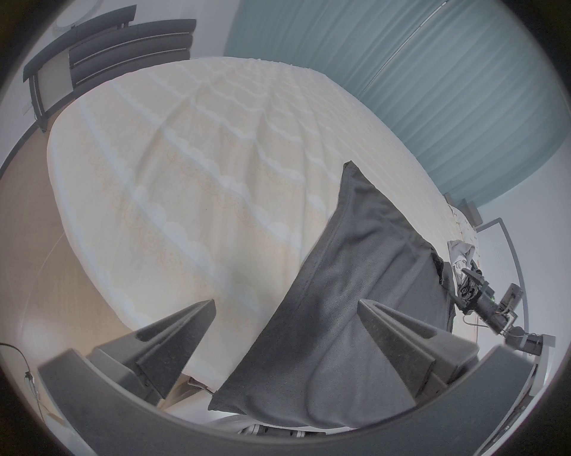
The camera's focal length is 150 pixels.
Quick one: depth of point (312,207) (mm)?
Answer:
197 mm
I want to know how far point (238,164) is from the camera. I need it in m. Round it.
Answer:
0.17 m
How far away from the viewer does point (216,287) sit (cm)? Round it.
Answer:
12 cm
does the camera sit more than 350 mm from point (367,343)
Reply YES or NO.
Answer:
NO
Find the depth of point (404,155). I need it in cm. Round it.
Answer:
68 cm
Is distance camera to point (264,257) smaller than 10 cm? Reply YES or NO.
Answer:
NO
